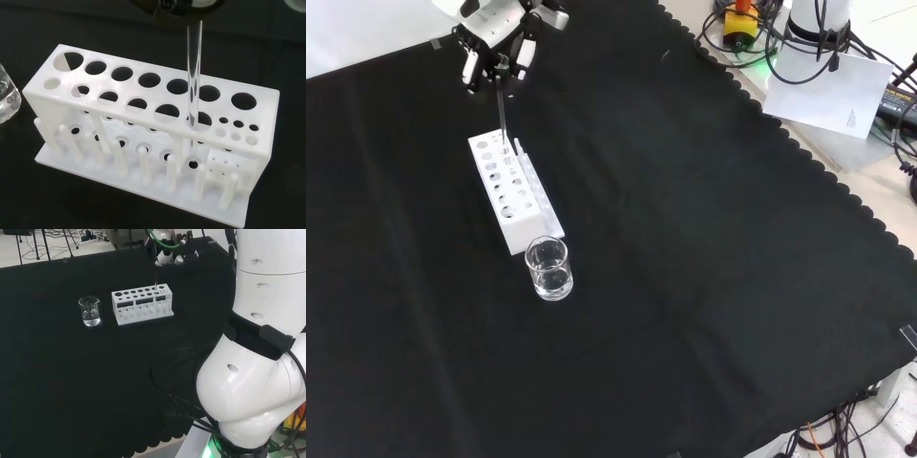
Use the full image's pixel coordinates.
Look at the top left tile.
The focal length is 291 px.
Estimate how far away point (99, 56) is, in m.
0.303
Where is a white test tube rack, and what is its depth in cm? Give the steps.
Position in the image: (265, 108)
Opposite edges: (24, 87), (267, 162)
Size in pixels = sqrt((267 - 24)**2 + (162 - 87)**2) = 254 px
True size ~ 22.7 cm
Distance from the camera = focal length * true size / size in pixels = 291 * 22.7 / 254 = 26.0 cm
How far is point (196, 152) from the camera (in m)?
0.324
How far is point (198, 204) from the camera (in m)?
0.292
